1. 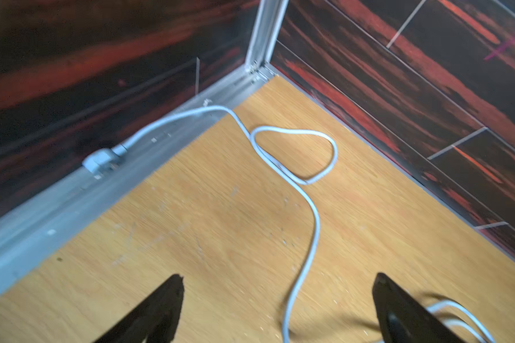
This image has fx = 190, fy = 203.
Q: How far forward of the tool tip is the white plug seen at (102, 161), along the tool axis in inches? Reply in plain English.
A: The remaining forward travel before the fingers are even with the white plug seen at (102, 161) is 6.9 inches.
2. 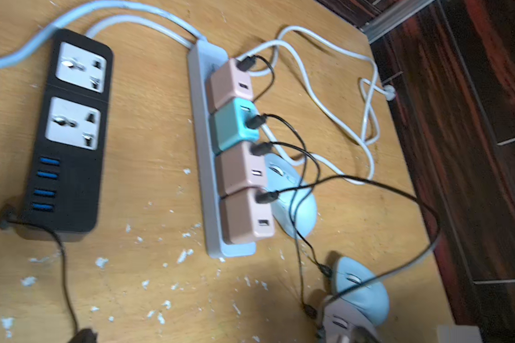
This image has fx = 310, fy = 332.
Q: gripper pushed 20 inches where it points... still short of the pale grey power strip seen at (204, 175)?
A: no
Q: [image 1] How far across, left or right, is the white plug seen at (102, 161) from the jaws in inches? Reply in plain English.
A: The left/right displacement of the white plug seen at (102, 161) relative to the tool tip is 9.1 inches to the left.
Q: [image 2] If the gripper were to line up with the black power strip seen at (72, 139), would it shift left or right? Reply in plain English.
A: To reach the black power strip seen at (72, 139), the hand has to go left.
